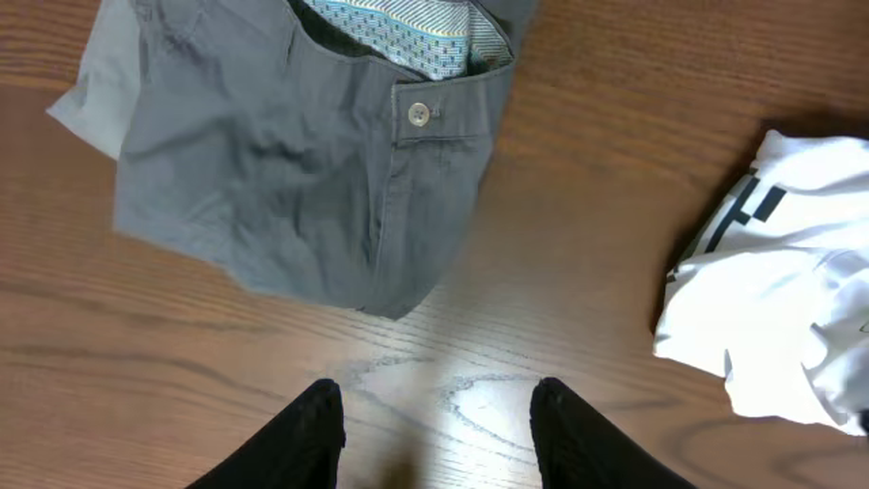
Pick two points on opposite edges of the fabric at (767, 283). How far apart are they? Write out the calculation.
Physical size ~ 23.7 cm
Endpoints: (758, 416), (779, 135)
Size in the image = sqrt((779 - 758)**2 + (416 - 135)**2) = 282 px
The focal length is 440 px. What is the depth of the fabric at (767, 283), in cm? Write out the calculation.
Depth = focal length * physical size / size in the image = 440 * 23.7 / 282 = 37.0 cm
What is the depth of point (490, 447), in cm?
41.0
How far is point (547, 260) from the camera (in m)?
0.376
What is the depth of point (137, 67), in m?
0.334
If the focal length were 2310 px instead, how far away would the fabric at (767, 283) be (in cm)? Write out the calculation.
Depth = focal length * physical size / size in the image = 2310 * 23.7 / 282 = 194.1 cm
